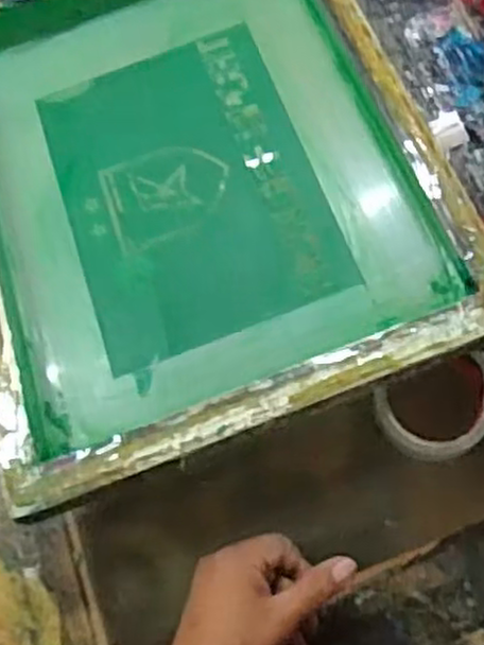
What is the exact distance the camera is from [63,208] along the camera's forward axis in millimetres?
716

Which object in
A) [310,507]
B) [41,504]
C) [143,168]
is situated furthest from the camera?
[143,168]

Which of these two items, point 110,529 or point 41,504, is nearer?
point 41,504

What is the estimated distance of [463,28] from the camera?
0.73m

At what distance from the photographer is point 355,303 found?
633 millimetres

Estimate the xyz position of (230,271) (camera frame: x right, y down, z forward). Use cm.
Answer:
(-0.9, -4.5, 67.0)

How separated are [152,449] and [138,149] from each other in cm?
30.2

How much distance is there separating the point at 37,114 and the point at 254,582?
1.582ft

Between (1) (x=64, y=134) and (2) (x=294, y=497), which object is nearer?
(2) (x=294, y=497)

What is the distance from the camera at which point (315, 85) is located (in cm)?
71.6

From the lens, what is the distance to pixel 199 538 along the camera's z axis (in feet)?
2.15

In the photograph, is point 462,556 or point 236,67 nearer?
point 462,556

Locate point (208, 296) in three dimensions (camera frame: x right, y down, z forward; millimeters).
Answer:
(-28, -23, 663)

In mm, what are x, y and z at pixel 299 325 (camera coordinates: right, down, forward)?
(48, 2, 640)

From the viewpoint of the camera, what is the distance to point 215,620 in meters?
0.55

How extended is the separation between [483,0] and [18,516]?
23.72 inches

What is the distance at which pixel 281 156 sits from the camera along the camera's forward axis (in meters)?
0.70

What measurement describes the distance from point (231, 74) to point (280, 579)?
1.505ft

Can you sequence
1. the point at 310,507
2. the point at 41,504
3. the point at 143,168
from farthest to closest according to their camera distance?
the point at 143,168 → the point at 310,507 → the point at 41,504

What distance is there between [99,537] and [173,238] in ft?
0.84

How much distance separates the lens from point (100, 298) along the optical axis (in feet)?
2.20

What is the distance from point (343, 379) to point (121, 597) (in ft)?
0.84

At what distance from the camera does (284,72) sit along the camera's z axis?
72.9cm
